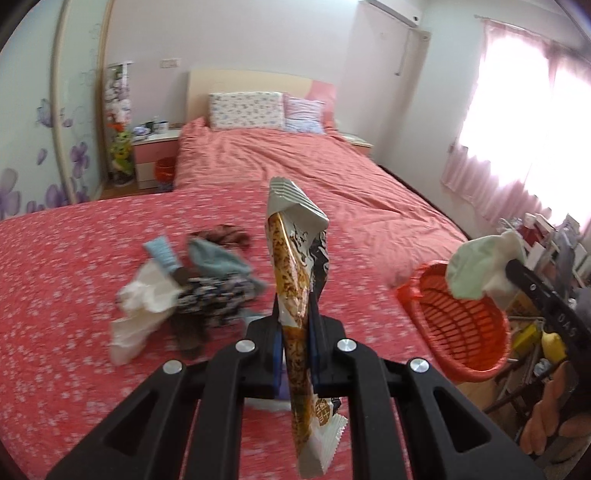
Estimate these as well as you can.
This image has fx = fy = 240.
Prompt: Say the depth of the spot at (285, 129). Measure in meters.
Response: Roughly 1.948 meters.

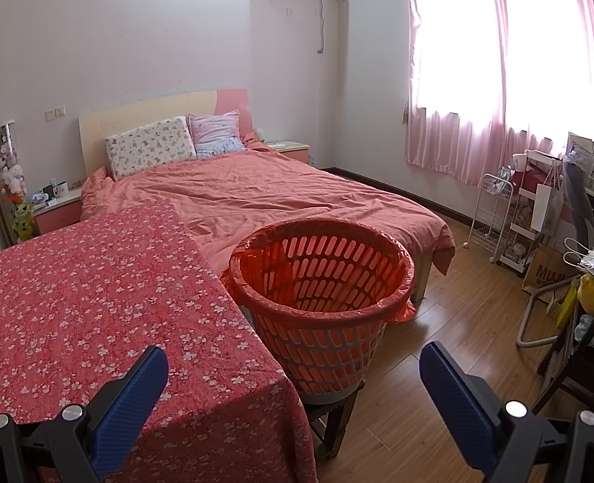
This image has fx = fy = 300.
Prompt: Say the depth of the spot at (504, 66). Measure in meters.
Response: Roughly 1.477 meters.

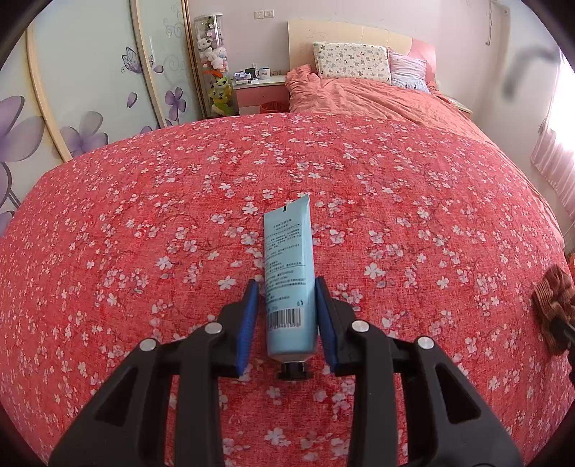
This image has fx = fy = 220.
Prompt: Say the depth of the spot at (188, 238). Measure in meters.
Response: Roughly 0.155 meters.

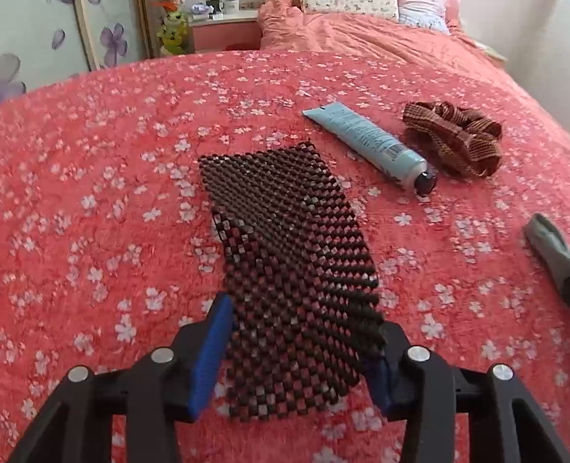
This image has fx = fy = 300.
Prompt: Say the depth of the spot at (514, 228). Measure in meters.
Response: Roughly 0.166 meters.

